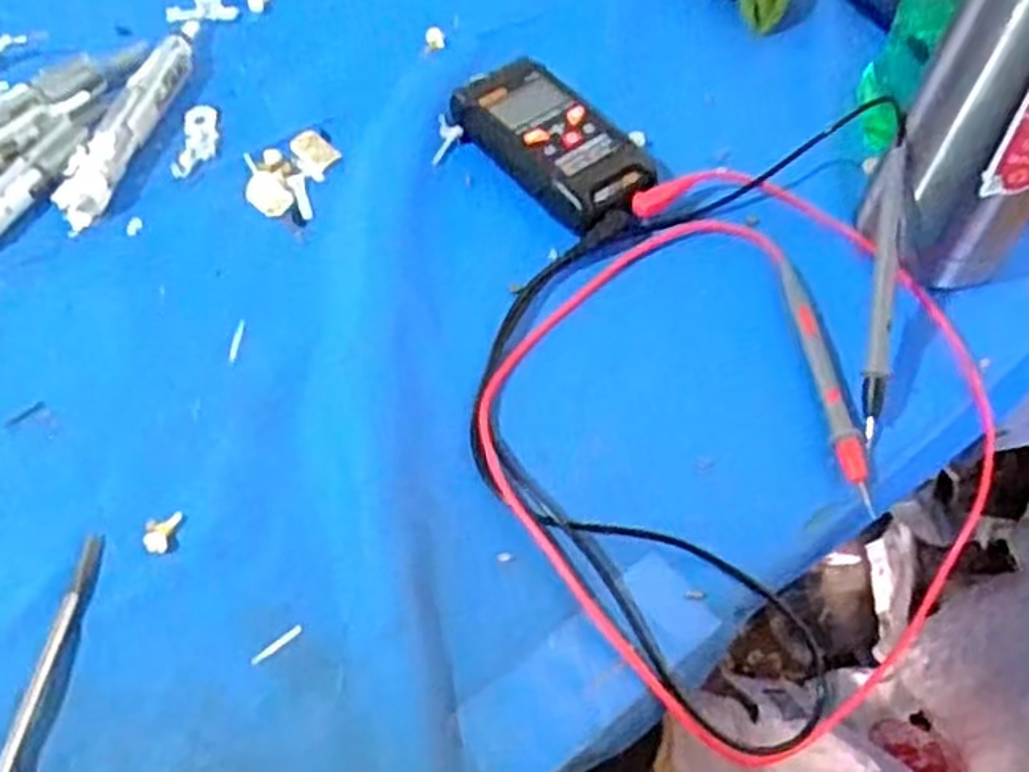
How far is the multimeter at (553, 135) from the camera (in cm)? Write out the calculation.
Edge pixels: (472, 80), (630, 215)
Real size: about 11.3 cm
Size in pixels = sqrt((630 - 472)^2 + (215 - 80)^2) = 208 px
Focal length: about 1020 px
Distance = focal length * real size / size in pixels = 1020 * 11.3 / 208 = 55.4 cm
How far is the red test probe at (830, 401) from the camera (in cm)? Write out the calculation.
Edge pixels: (786, 258), (873, 517)
Real size: about 13.1 cm
Size in pixels = sqrt((873 - 786)^2 + (517 - 258)^2) = 273 px
Distance = focal length * real size / size in pixels = 1020 * 13.1 / 273 = 48.9 cm
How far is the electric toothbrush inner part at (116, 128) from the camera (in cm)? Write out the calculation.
Edge pixels: (199, 22), (70, 231)
Real size: about 13.3 cm
Size in pixels = sqrt((199 - 70)^2 + (231 - 22)^2) = 246 px
Distance = focal length * real size / size in pixels = 1020 * 13.3 / 246 = 55.1 cm
